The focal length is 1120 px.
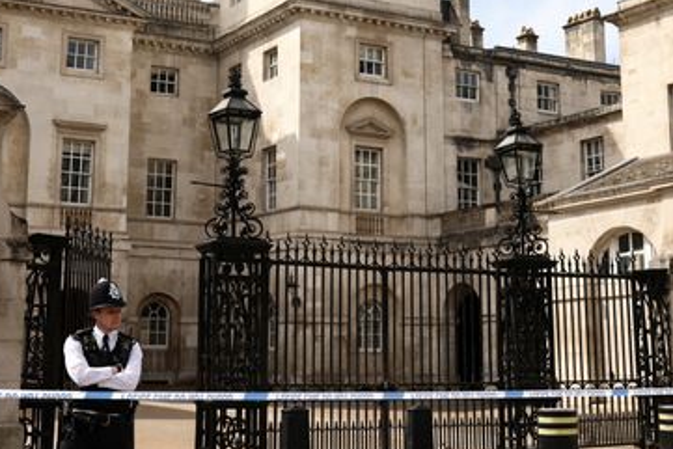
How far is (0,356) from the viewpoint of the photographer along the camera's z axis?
42.0 ft

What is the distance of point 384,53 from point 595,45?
50.4 ft

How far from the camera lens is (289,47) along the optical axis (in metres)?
38.4

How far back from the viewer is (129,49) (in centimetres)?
3829

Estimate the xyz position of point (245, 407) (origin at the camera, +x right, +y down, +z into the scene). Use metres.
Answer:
(-1.14, 2.24, 14.13)

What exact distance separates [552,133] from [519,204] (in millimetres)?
25655

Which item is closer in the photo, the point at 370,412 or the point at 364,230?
the point at 370,412

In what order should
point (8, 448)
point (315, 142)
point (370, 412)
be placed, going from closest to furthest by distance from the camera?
point (8, 448) → point (370, 412) → point (315, 142)

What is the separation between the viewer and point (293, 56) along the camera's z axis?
125 feet

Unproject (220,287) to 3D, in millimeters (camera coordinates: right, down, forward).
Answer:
(-1442, 779, 14057)

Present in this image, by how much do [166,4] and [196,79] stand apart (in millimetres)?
3124

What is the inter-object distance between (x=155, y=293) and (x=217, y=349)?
2586 cm

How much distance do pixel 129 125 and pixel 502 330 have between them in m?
25.3

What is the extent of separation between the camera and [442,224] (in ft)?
130

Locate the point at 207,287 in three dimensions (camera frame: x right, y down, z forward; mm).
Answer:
(-1623, 788, 14217)

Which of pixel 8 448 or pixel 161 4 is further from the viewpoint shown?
pixel 161 4

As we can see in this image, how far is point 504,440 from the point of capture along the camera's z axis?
52.6 feet

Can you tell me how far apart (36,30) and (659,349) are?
26033 mm

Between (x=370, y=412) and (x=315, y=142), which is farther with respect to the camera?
(x=315, y=142)

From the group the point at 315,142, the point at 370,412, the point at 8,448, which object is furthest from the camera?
the point at 315,142

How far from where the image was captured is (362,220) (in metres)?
38.7

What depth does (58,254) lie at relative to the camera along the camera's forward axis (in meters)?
13.5

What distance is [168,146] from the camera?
40920mm
